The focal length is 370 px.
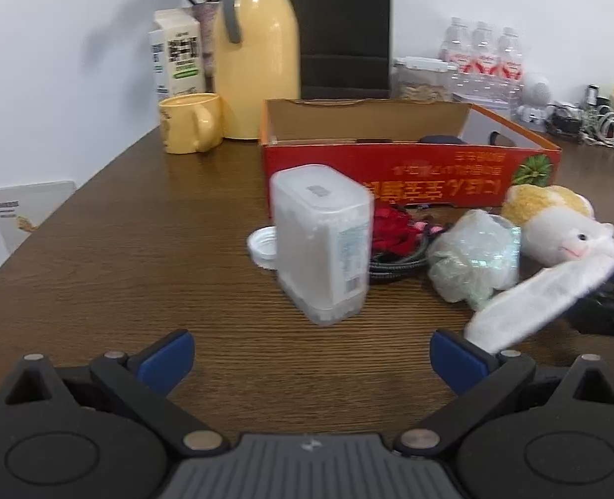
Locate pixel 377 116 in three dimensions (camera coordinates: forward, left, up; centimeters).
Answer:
(52.2, -10.4, 19.8)

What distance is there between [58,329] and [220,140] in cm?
40.4

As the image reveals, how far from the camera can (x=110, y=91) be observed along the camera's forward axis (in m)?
0.753

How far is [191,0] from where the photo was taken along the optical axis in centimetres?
55.5

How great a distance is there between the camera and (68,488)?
40mm

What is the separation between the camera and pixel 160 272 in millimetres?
281

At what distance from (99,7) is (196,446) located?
956 mm

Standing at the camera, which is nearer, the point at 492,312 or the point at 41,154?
the point at 492,312

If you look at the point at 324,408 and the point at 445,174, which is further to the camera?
the point at 445,174

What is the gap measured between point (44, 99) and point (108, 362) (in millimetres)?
1022

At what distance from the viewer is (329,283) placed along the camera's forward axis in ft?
0.695

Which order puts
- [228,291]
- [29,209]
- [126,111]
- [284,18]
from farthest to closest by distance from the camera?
[29,209]
[126,111]
[284,18]
[228,291]

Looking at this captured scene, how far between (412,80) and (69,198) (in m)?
0.598

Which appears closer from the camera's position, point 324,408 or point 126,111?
point 324,408

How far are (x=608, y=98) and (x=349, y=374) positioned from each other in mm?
1031

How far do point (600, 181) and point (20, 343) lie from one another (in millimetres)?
755

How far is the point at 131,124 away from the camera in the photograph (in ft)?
2.624

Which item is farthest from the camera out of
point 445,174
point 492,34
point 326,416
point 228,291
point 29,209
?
point 29,209

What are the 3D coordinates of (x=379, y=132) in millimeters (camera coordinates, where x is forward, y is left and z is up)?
(537, -110, 177)

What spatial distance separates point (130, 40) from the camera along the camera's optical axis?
0.686 metres

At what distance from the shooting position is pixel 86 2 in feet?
2.040

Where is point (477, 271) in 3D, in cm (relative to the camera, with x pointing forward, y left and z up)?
(21.1, -10.4, -1.4)

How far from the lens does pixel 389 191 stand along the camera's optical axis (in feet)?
1.124
